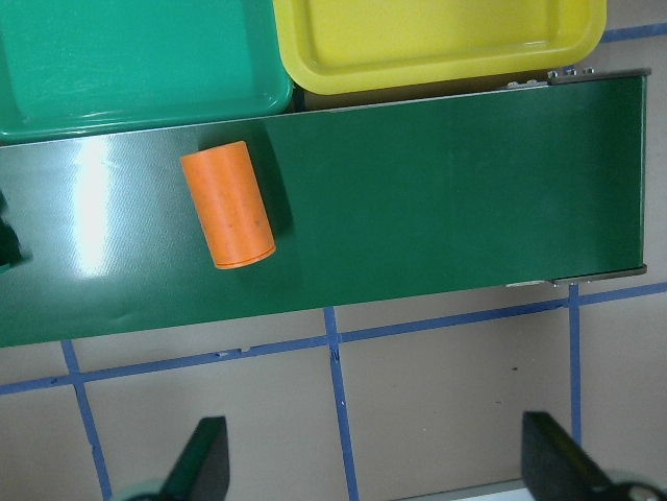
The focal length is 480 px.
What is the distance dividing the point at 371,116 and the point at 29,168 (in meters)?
0.25

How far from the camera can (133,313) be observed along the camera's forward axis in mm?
372

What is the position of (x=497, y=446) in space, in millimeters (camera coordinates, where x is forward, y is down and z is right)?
(504, 203, 169)

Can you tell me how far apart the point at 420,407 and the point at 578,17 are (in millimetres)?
378

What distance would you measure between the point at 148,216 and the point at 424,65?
0.24m

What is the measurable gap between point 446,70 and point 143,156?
242 mm

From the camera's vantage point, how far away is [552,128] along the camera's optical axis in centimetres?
36.1

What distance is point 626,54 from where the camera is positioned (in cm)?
42.2

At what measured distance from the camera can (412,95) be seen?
1.352 ft

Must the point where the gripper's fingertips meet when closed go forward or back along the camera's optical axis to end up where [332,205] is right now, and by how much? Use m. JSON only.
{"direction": "forward", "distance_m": 0.205}

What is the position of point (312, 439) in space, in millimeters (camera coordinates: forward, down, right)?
(489, 191, -24)

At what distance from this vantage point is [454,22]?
40.5 centimetres

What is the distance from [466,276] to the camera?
38.0 cm

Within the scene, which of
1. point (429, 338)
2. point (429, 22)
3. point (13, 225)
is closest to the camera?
point (13, 225)

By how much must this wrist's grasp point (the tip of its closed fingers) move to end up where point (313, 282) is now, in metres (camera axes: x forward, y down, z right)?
(0.215, -0.033, -0.029)

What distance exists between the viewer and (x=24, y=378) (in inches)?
17.90

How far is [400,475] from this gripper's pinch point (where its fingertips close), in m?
0.39

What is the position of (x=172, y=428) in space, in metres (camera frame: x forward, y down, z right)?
(0.476, 0.175, -0.160)

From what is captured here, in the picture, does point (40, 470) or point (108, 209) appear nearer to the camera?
point (108, 209)

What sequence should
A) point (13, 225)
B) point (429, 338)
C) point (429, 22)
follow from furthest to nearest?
point (429, 338)
point (429, 22)
point (13, 225)

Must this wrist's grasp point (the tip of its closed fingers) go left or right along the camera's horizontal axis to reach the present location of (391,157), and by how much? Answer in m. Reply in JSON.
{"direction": "right", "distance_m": 0.029}

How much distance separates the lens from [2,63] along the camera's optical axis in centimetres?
38.6

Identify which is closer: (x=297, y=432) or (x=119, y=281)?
(x=119, y=281)

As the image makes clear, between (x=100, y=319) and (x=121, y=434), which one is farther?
(x=121, y=434)

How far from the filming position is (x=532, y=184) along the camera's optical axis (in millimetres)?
369

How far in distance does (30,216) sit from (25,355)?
169mm

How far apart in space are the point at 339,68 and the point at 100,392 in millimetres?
371
